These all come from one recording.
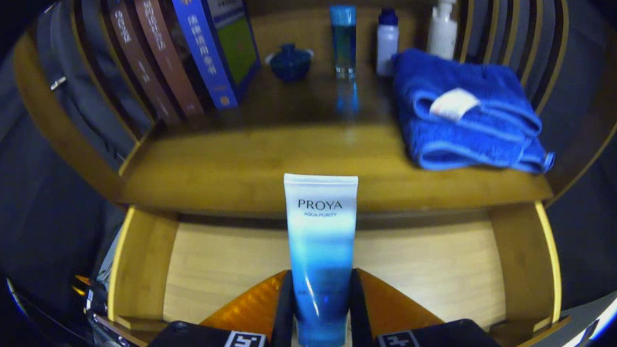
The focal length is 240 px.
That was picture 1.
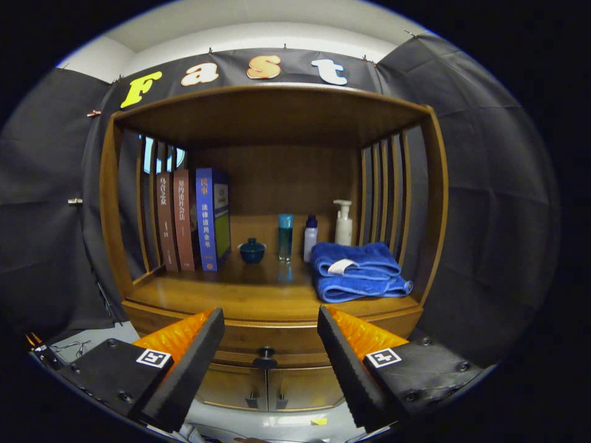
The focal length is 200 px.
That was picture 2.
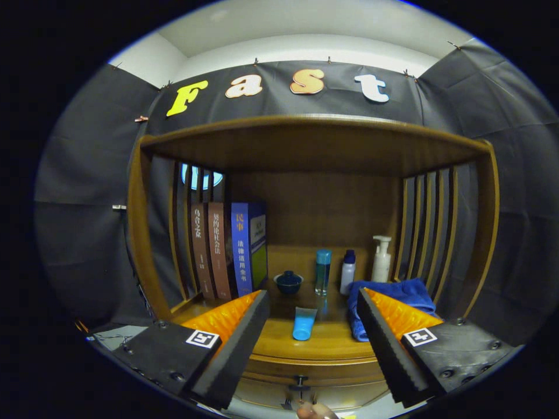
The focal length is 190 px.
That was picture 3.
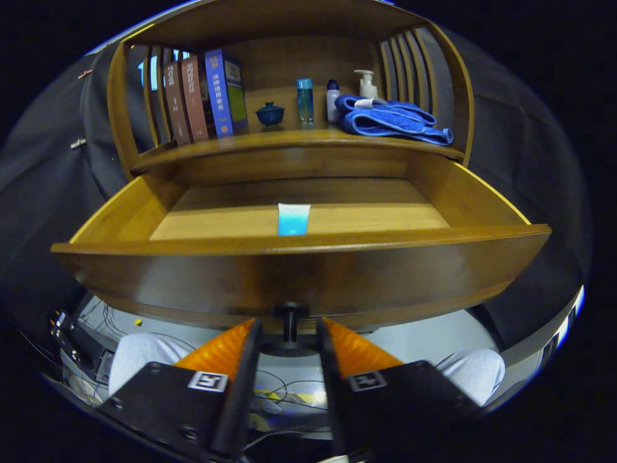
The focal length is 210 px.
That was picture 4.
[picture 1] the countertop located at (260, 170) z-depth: 24.8 centimetres
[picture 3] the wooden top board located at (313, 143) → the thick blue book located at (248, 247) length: 27.7 centimetres
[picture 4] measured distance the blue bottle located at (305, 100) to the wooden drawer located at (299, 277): 48.7 centimetres
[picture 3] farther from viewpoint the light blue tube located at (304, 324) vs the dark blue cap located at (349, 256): the dark blue cap
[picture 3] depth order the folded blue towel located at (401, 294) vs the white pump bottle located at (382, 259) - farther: the white pump bottle
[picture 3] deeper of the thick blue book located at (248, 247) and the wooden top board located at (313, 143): the thick blue book
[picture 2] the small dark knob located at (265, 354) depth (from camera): 24.1 centimetres
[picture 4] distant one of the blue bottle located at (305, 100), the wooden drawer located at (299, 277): the blue bottle
